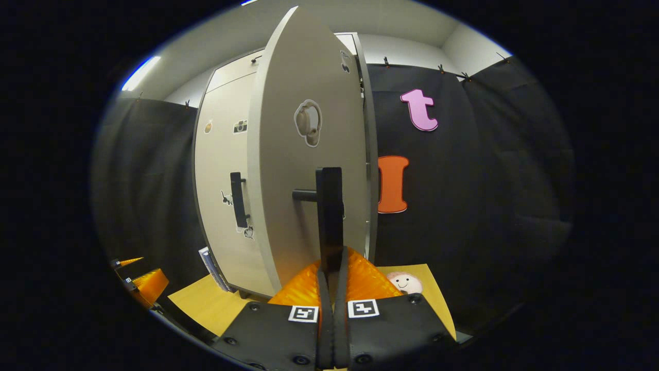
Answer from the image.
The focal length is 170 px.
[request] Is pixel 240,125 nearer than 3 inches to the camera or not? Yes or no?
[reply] No.
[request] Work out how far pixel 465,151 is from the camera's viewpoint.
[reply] 19.2 inches.
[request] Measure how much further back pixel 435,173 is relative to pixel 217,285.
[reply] 7.6 inches.
